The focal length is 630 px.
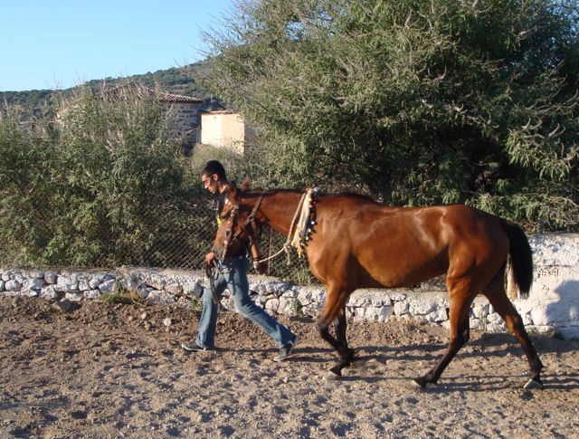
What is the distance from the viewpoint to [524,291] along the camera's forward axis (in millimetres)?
6023

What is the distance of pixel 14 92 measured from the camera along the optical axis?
45.7 m

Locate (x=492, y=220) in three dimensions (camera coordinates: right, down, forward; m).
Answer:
(1.86, 0.01, 5.76)

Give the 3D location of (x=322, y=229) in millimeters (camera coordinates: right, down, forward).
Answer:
(303, 91, 5770)

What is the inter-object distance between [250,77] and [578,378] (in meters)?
6.06

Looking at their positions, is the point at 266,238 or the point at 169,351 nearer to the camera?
the point at 169,351

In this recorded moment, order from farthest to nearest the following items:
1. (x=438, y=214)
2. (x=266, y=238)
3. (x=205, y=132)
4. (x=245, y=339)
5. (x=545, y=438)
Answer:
(x=205, y=132) → (x=266, y=238) → (x=245, y=339) → (x=438, y=214) → (x=545, y=438)

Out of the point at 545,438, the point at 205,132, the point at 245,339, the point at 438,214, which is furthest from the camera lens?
the point at 205,132

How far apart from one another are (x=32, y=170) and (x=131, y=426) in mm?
5498

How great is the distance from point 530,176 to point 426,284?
1.87 metres

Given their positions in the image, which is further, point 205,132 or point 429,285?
point 205,132

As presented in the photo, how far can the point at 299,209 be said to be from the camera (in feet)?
19.2

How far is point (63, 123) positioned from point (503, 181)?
19.9 ft

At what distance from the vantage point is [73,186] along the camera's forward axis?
8766 millimetres

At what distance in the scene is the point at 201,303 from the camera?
26.2ft

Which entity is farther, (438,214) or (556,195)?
(556,195)

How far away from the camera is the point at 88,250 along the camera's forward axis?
8.66m

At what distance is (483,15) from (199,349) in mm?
4889

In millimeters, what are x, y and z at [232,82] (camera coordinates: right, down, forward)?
(-848, -2017, 9281)

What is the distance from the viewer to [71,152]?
8625 millimetres

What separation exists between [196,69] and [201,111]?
21.1m

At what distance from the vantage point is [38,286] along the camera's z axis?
27.5ft

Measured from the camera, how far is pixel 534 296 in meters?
7.28
